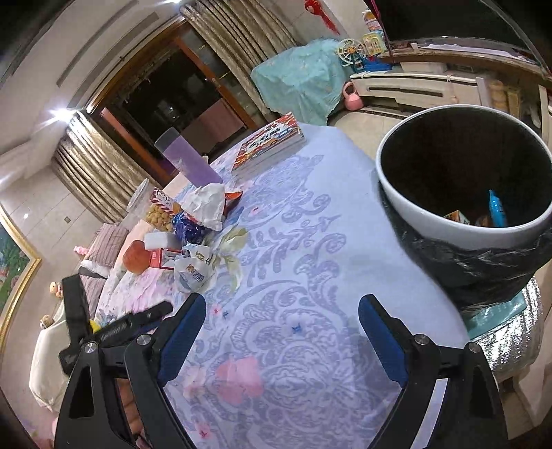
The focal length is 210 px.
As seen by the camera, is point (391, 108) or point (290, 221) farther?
point (391, 108)

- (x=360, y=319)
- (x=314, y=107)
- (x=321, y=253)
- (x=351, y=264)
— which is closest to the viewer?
(x=360, y=319)

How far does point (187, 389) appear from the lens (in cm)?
16.8

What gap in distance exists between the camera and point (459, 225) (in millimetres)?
97

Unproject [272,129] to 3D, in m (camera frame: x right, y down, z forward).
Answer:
(-0.019, -0.257, 0.462)

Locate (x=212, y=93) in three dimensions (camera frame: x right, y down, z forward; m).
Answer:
(-1.113, -2.321, 2.744)

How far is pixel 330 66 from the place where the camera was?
51.58 inches

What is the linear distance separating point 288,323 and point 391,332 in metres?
0.10

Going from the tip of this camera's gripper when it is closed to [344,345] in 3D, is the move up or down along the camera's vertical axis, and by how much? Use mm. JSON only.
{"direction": "down", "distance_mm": 36}

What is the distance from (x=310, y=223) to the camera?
8.55 inches

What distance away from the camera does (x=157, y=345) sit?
66mm

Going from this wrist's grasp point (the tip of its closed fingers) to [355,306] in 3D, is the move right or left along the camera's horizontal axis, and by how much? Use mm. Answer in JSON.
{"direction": "right", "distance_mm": 52}

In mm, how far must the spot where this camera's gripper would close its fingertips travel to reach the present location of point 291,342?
50

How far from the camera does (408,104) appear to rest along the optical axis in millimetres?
1004

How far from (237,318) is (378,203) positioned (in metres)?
0.17

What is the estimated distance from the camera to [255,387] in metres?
0.14

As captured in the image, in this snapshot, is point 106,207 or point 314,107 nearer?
point 314,107

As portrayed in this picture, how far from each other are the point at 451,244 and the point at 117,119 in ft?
10.69

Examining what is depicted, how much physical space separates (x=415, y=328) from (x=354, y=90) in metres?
1.95

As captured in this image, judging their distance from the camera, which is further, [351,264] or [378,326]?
[351,264]

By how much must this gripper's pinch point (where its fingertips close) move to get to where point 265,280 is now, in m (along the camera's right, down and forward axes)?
(-0.016, 0.007, 0.079)

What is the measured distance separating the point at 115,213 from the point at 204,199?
3001mm

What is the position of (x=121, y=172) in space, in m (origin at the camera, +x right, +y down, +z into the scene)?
(-2.052, -0.831, 2.075)

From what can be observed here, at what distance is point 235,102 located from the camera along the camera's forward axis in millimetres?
2254

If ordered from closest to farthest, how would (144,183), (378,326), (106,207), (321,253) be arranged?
1. (378,326)
2. (321,253)
3. (144,183)
4. (106,207)

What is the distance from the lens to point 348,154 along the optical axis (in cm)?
25.9

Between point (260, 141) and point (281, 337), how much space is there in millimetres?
419
